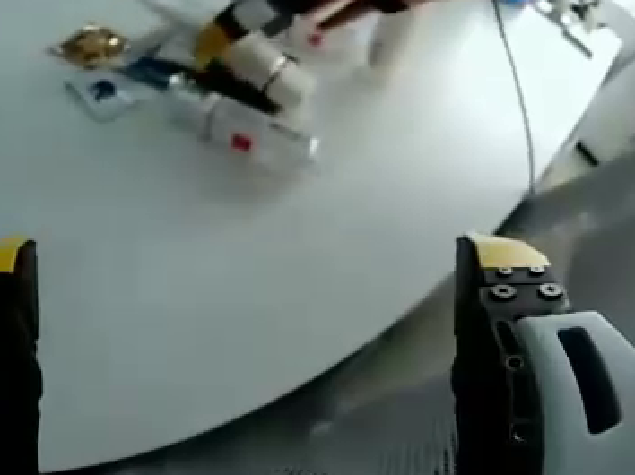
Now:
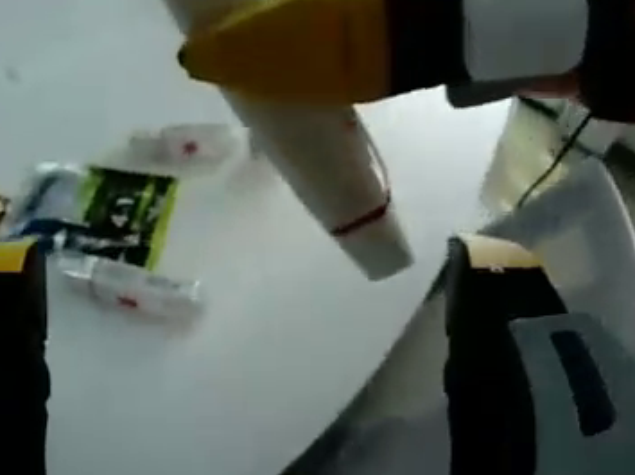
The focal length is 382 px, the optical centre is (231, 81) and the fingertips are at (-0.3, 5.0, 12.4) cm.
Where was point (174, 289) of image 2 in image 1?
[293, 140]
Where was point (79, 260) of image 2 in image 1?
[199, 96]
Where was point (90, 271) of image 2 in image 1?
[211, 106]
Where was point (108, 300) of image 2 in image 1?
[221, 138]
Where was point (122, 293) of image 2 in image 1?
[240, 131]
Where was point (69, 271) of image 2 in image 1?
[187, 103]
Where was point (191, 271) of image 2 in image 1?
[310, 130]
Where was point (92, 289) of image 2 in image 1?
[208, 124]
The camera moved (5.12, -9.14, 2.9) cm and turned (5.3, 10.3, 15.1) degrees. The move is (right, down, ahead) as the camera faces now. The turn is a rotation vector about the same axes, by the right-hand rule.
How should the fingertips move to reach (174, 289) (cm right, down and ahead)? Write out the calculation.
Same point in image 1: (293, 140)
Lens distortion: too large to triangulate
Depth ≈ 24.5 cm
Right of the camera ≈ -4.1 cm
Down from the camera ≈ 15.1 cm
From the fingertips = (right, down, depth) - fingertips = (-4.1, 15.1, 24.5) - (-0.3, 5.0, 12.4) = (-3.8, 10.1, 12.1) cm
Between the fingers? no
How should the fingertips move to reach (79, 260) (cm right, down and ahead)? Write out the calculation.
Same point in image 1: (199, 96)
Lens distortion: too large to triangulate
Depth ≈ 26.5 cm
Right of the camera ≈ -12.2 cm
Down from the camera ≈ 14.4 cm
From the fingertips = (right, down, depth) - fingertips = (-12.2, 14.4, 26.5) - (-0.3, 5.0, 12.4) = (-11.9, 9.4, 14.1) cm
Between the fingers? no
